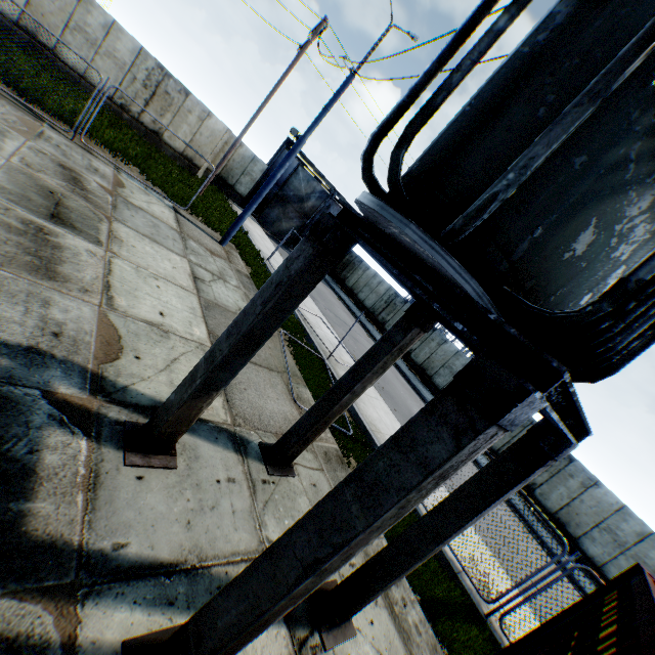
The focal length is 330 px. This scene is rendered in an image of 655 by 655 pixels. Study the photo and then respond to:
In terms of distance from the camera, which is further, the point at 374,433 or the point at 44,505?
the point at 374,433

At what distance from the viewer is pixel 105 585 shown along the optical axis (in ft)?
9.00

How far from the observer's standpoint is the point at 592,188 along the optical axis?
6.76ft

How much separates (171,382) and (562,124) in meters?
5.39

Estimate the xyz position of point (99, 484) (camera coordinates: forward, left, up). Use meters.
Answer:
(3.30, 2.29, -1.58)

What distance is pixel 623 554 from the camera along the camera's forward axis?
14.6 meters

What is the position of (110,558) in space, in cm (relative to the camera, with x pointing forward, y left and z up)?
(290, 193, -205)

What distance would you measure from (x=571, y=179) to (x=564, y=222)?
0.97ft

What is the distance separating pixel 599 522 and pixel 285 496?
18.2 metres

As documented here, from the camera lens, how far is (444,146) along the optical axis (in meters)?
2.17

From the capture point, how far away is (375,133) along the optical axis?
248 cm

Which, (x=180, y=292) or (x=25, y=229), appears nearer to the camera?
(x=25, y=229)

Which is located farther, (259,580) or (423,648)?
(423,648)

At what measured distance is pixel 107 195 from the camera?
8.88m

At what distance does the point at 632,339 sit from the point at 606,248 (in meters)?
0.74

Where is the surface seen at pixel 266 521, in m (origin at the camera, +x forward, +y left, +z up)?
(4.42, 0.82, -2.62)

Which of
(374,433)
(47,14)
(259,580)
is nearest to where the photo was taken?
(259,580)

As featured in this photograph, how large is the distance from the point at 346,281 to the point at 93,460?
29627 mm

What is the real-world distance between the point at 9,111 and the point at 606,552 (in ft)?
88.7

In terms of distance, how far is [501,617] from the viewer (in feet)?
20.6

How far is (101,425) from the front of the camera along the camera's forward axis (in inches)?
149

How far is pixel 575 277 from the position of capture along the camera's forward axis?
2.70m

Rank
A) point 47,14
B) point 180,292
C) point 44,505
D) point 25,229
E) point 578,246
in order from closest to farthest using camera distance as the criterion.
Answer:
point 578,246, point 44,505, point 25,229, point 180,292, point 47,14
